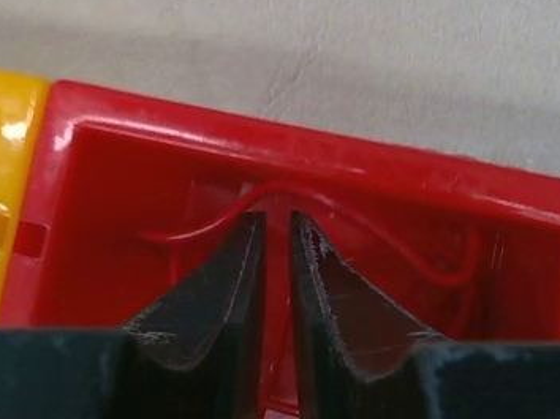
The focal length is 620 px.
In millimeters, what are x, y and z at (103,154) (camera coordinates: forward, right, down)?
(136, -39, -12)

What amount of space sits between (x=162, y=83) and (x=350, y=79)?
6.4cm

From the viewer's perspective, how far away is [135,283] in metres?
0.17

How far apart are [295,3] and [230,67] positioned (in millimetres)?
30

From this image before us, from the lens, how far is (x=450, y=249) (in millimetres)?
188

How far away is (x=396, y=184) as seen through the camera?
0.395 ft

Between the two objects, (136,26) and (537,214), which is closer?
(537,214)

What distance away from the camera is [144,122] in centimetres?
12.8

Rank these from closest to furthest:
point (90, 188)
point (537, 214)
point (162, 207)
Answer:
point (537, 214) → point (90, 188) → point (162, 207)

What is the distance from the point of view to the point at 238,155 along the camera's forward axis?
0.12 metres

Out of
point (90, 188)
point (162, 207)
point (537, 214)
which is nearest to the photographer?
point (537, 214)

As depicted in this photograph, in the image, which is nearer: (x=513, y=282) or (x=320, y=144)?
(x=320, y=144)

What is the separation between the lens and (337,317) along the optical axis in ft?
0.28

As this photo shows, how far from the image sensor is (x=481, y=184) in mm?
118

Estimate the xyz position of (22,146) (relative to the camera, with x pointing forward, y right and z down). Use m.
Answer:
(0.133, -0.056, -0.014)

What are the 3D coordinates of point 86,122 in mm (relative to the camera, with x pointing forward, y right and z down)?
(130, -41, -18)

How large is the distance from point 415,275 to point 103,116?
4.14 inches

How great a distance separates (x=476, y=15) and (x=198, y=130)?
0.11 m

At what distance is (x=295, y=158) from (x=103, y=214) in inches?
2.03

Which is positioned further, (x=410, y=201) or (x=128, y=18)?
(x=128, y=18)

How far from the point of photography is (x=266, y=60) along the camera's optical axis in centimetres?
20.4

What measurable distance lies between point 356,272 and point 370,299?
1.0 cm

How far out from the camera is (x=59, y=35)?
0.716 feet
